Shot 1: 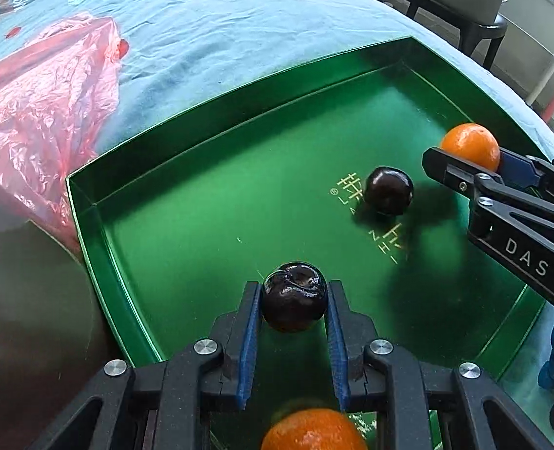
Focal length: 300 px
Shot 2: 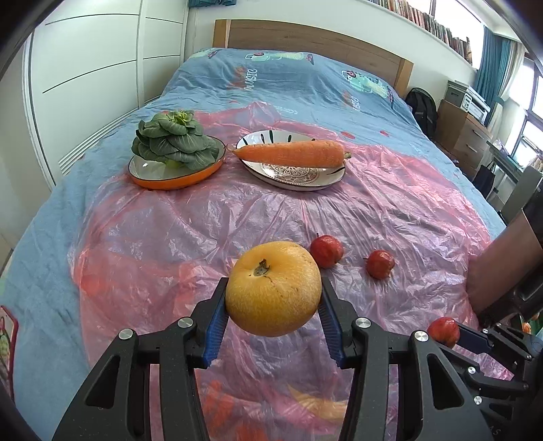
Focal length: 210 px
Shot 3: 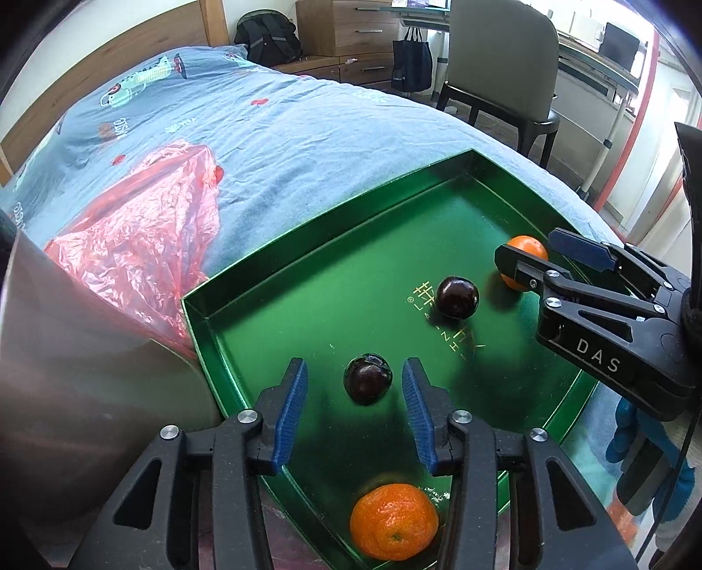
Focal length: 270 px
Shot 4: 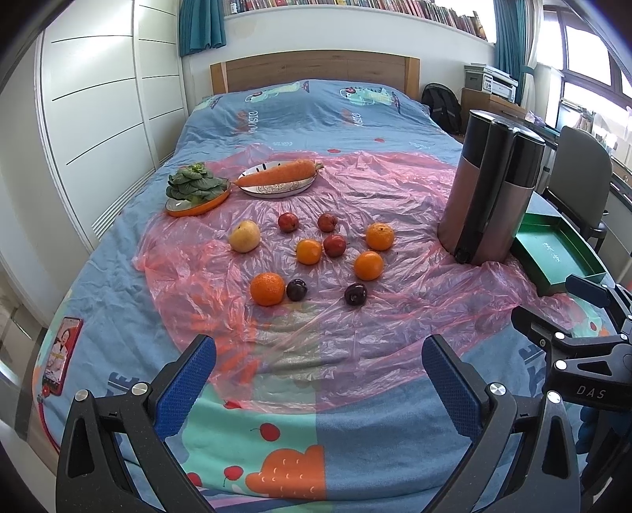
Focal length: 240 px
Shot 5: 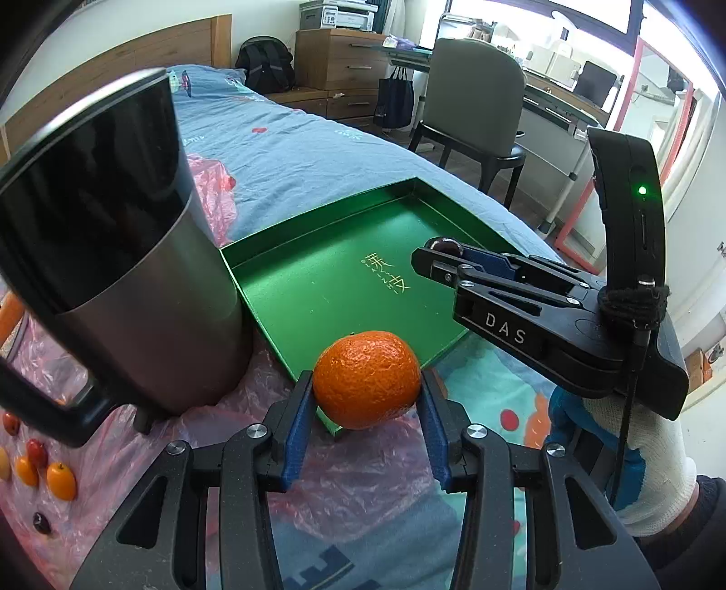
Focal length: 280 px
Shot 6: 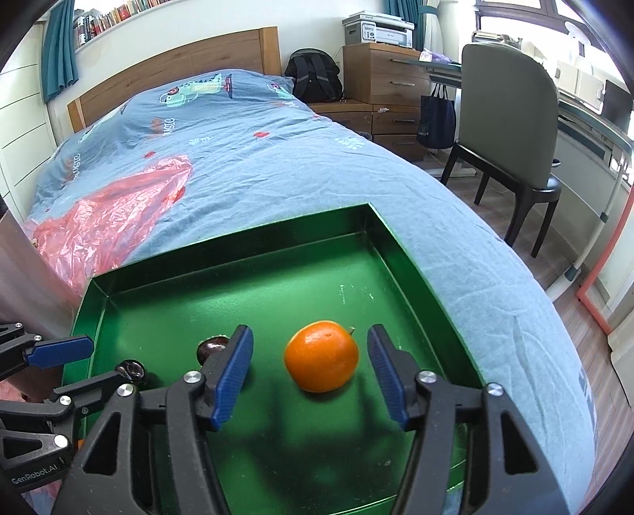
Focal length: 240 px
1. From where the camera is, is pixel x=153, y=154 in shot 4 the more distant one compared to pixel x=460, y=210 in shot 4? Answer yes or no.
Yes
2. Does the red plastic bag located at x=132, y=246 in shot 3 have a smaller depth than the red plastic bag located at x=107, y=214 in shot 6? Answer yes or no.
Yes
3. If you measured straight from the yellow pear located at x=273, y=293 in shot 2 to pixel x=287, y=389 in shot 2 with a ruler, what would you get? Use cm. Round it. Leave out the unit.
11
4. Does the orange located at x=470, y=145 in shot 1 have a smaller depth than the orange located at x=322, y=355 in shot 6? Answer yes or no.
No
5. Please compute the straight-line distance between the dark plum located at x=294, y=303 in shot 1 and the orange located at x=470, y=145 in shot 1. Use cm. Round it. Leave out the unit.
13
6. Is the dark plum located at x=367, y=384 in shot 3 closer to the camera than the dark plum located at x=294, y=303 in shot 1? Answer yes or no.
No
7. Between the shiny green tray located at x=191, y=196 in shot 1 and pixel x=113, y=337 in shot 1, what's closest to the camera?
pixel x=113, y=337 in shot 1
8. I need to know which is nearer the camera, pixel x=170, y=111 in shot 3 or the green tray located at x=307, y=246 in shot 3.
green tray located at x=307, y=246 in shot 3
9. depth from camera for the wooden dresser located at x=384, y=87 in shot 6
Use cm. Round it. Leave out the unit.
114
